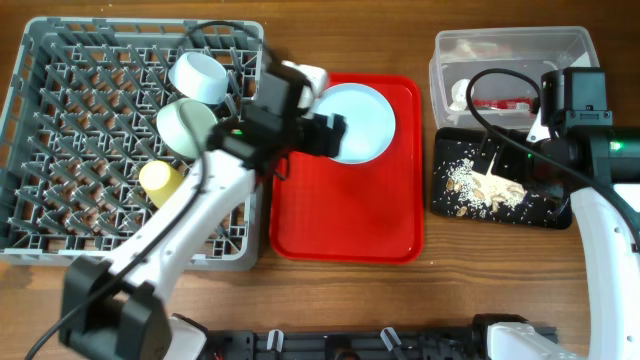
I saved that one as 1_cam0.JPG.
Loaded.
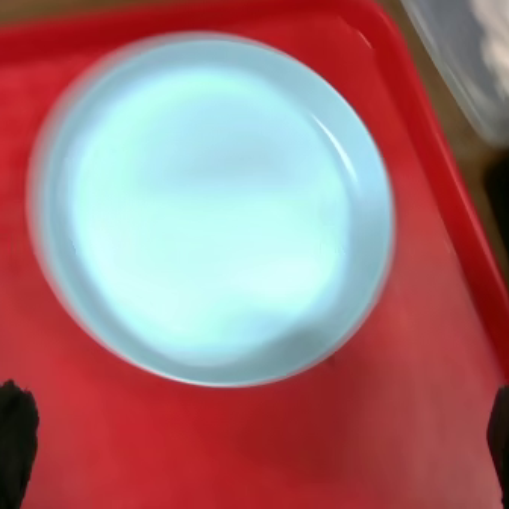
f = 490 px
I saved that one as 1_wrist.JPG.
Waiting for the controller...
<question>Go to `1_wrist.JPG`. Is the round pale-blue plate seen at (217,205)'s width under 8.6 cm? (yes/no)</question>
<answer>No.</answer>
